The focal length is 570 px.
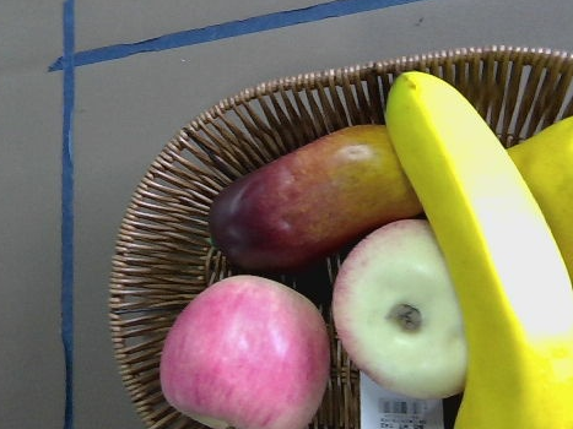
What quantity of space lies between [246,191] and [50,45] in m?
0.222

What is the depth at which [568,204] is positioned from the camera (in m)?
0.219

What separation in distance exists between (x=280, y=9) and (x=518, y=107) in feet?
0.508

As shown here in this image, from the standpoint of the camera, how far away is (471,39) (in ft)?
1.028

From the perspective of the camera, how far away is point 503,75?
274 millimetres

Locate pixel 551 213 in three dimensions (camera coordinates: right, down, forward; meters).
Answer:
(0.104, 0.000, 0.224)

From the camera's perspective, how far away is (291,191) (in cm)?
27.3

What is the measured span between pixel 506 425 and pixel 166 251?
20.6cm

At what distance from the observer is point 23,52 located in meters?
0.413

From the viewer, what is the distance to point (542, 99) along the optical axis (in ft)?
0.904

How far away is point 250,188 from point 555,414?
0.162 metres

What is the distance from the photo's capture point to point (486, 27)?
311 mm

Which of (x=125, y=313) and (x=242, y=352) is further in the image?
(x=125, y=313)

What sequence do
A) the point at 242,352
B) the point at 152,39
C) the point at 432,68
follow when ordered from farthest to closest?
the point at 152,39 → the point at 432,68 → the point at 242,352

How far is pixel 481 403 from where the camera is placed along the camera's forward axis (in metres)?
0.214

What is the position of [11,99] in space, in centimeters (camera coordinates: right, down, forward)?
(-20.2, -8.4, 41.3)

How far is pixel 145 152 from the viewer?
1.228ft

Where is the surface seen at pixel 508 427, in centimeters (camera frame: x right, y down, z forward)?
(8.0, 7.7, 20.5)

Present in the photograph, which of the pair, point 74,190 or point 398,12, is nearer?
point 398,12

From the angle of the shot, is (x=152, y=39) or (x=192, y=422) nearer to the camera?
(x=192, y=422)

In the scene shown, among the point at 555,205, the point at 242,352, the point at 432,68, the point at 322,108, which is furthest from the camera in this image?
the point at 322,108

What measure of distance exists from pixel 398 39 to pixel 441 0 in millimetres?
31

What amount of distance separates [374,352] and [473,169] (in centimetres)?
8.5
